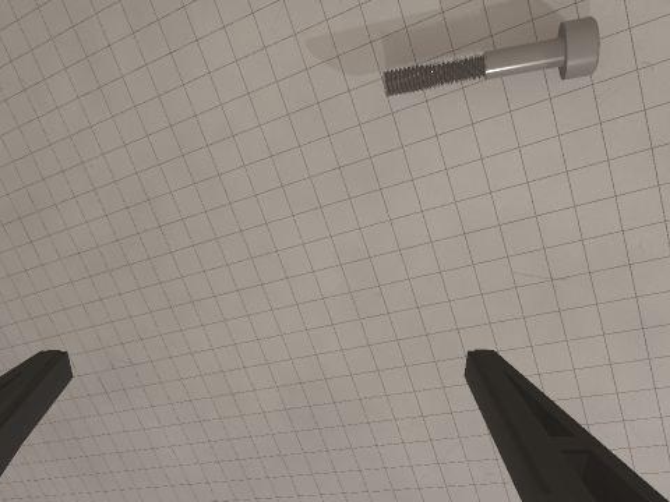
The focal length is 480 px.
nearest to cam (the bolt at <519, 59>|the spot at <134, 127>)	the bolt at <519, 59>
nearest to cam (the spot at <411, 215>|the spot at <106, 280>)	the spot at <411, 215>
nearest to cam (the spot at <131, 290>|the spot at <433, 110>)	the spot at <433, 110>
